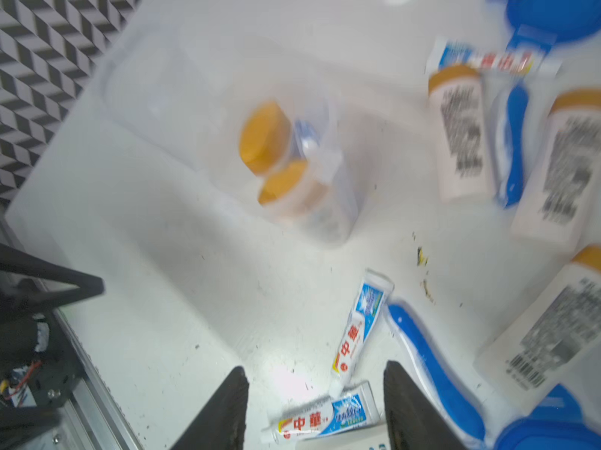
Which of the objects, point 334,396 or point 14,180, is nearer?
point 334,396

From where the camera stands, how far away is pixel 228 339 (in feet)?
0.85

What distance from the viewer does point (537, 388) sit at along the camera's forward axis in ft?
0.52

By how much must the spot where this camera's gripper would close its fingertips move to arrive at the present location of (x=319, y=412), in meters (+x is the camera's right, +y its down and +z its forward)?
(0.016, 0.098, 0.119)

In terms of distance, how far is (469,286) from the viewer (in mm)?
208

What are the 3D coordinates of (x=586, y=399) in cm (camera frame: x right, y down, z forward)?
(19.9, 11.3, 16.7)

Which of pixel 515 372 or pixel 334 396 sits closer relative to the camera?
pixel 515 372

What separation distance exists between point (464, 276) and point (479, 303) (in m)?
0.02

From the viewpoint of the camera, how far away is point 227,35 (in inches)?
15.21

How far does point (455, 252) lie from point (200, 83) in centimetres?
38.8

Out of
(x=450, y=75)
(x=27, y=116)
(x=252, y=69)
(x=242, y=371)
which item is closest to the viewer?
(x=242, y=371)

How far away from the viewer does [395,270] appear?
228mm

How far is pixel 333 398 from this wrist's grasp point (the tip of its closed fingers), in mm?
153

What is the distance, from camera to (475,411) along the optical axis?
0.18 meters

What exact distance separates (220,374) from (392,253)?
207 mm

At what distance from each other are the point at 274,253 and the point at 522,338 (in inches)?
8.32

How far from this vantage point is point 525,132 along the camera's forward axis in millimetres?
225

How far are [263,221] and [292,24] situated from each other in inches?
10.27

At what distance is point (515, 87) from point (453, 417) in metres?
0.27

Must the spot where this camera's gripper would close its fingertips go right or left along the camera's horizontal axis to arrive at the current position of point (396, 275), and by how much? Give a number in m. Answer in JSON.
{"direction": "right", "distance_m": 0.087}

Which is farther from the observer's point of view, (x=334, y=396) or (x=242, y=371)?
(x=334, y=396)

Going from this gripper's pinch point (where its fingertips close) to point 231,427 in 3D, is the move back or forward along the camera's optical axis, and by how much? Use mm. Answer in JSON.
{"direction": "back", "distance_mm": 19}

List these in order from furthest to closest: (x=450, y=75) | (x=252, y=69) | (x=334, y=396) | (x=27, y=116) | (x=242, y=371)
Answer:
1. (x=27, y=116)
2. (x=252, y=69)
3. (x=450, y=75)
4. (x=334, y=396)
5. (x=242, y=371)

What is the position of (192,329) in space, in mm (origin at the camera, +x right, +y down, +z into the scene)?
(-120, 110, 276)

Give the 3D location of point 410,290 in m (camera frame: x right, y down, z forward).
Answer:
(0.098, 0.054, 0.220)

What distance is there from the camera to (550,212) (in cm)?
18.6

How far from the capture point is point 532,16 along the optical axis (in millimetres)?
241
